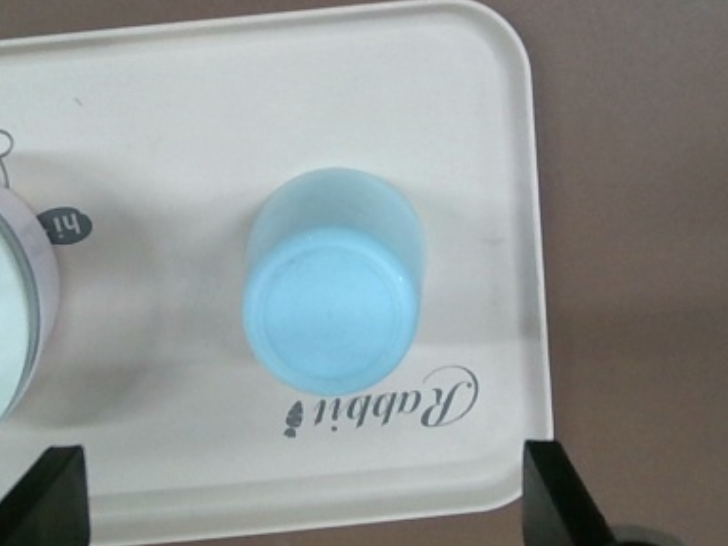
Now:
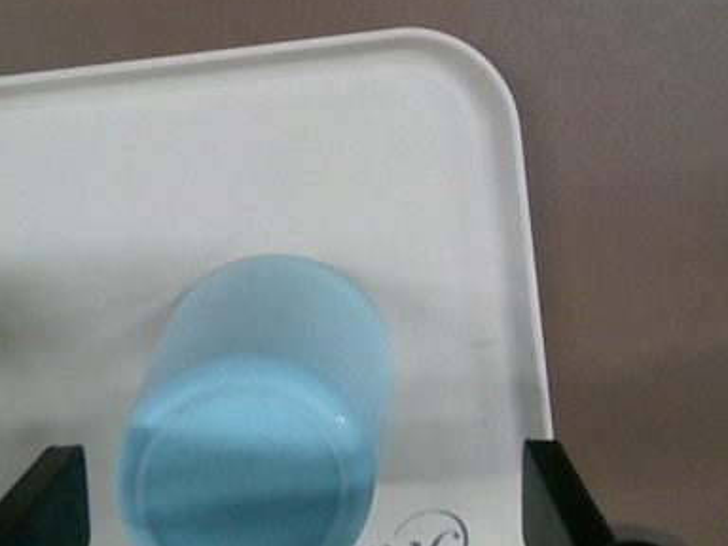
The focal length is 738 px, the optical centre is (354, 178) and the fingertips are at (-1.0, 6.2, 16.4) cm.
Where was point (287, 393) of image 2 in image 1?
[361, 253]
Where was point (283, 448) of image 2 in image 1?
[358, 290]
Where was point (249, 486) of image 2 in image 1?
[334, 314]
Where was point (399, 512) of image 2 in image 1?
[426, 366]
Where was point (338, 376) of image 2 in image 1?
[394, 246]
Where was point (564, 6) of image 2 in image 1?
out of view
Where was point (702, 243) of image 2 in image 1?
[671, 171]
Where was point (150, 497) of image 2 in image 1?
[268, 317]
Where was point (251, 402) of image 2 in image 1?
[337, 258]
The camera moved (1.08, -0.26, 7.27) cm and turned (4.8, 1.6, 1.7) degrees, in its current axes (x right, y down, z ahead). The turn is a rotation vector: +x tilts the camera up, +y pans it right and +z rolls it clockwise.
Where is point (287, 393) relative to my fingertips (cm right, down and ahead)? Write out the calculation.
Match in image 1: (361, 253)
Lens distortion: small
Without the rotation = (361, 253) rotated by (-4.8, -1.6, -1.7) degrees = (344, 316)
Disparity in y = 316 − 393 = -77 px
Pixels from centre = 316 − 178 = 138 px
Depth = (focal length × move down − pixels from centre × move ahead) / disparity = (738 × (-0.26) − 138 × 7.27) / (-77) = (-191.88 − 1003.26) / (-77) = -1195.14 / (-77) = 15.5 cm
Right of the camera = (x − centre x) × depth / focal length = (287 − 354) × 15.5 / 738 = -1.4 cm
Down from the camera = (y − centre y) × depth / focal length = (393 − 178) × 15.5 / 738 = 4.5 cm
From the fingertips = (right, down, depth) − fingertips = (-1.4, 4.5, 15.5) − (-1.0, 6.2, 16.4) = (-0.4, -1.7, -0.9) cm
Would closing now pinch that exact spot? maybe
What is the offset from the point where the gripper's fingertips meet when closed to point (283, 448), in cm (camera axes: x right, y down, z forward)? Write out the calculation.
Match in image 1: (358, 290)
Lens distortion: small
Without the rotation = (358, 290) rotated by (-4.8, -1.6, -1.7) degrees = (342, 354)
Disparity in y = 354 − 448 = -94 px
Pixels from centre = 354 − 178 = 176 px
Depth = (focal length × move down − pixels from centre × move ahead) / disparity = (738 × (-0.26) − 176 × 7.27) / (-94) = (-191.88 − 1279.52) / (-94) = -1471.4 / (-94) = 15.7 cm
Right of the camera = (x − centre x) × depth / focal length = (283 − 354) × 15.7 / 738 = -1.5 cm
Down from the camera = (y − centre y) × depth / focal length = (448 − 178) × 15.7 / 738 = 5.7 cm
From the fingertips = (right, down, depth) − fingertips = (-1.5, 5.7, 15.7) − (-1.0, 6.2, 16.4) = (-0.5, -0.5, -0.7) cm
Would closing now pinch that exact spot? yes
